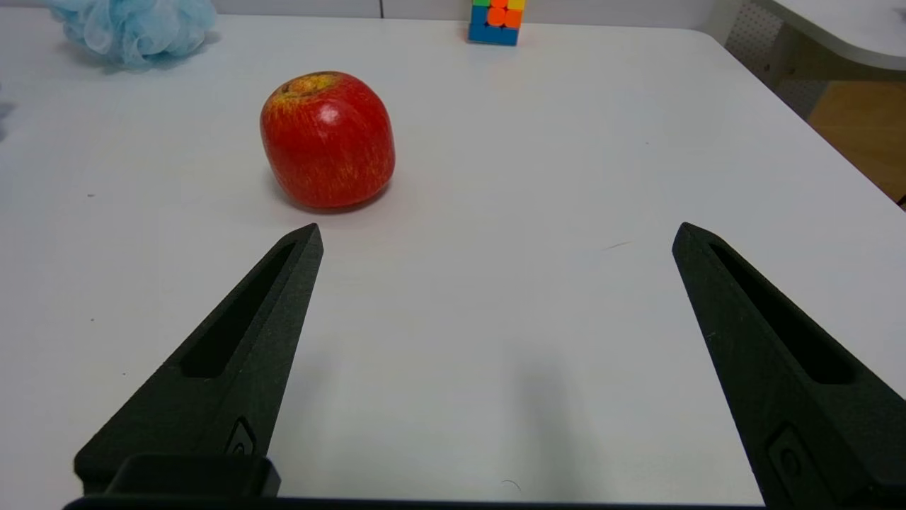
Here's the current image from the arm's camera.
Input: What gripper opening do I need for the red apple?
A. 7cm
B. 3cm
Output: A.
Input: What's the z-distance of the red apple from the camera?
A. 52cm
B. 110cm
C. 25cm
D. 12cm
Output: C.
